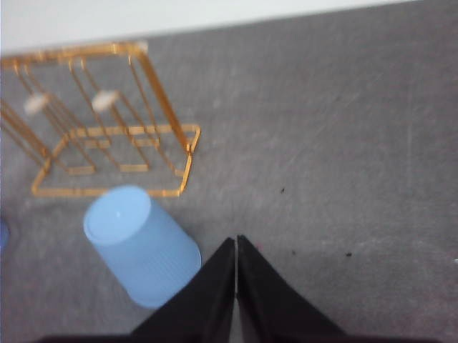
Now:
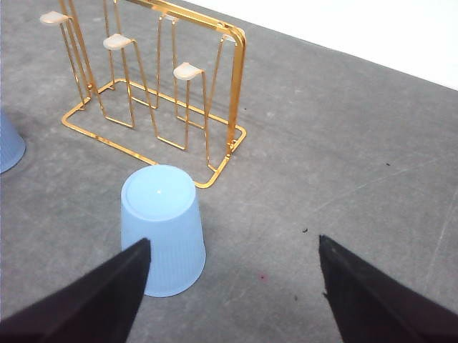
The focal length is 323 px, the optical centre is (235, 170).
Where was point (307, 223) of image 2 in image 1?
[282, 183]
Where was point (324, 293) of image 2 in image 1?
[317, 236]
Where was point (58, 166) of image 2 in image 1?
[42, 233]
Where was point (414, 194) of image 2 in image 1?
[371, 114]
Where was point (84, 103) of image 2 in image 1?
[45, 168]
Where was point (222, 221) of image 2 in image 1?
[205, 215]
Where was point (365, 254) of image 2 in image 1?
[343, 186]
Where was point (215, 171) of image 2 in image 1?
[183, 175]
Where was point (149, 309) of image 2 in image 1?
hidden
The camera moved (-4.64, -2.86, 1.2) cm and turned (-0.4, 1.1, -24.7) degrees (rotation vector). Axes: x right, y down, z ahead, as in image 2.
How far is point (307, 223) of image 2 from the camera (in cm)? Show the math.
Match in image 1: (282, 183)
Lens distortion: small
Corrected for the turn = (282, 183) rotated by (0.4, -1.1, 24.7) degrees = (267, 198)
Parallax in x = 267 - 307 = -40 px
Pixels from centre = 267 - 235 = 32 px
Depth = (focal length * move right - pixels from centre * move ahead) / parallax = (323 * (-4.64) - 32 * 1.2) / (-40) = (-1498.72 - 38.4) / (-40) = -1537.12 / (-40) = 38.4 cm
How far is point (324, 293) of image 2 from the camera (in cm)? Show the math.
Match in image 1: (317, 236)
Lens distortion: small
Corrected for the turn = (317, 236) rotated by (0.4, -1.1, 24.7) degrees = (276, 260)
Parallax in x = 276 - 324 = -48 px
Pixels from centre = 276 - 235 = 41 px
Depth = (focal length * move right - pixels from centre * move ahead) / parallax = (323 * (-4.64) - 41 * 1.2) / (-48) = (-1498.72 - 49.2) / (-48) = -1547.92 / (-48) = 32.2 cm
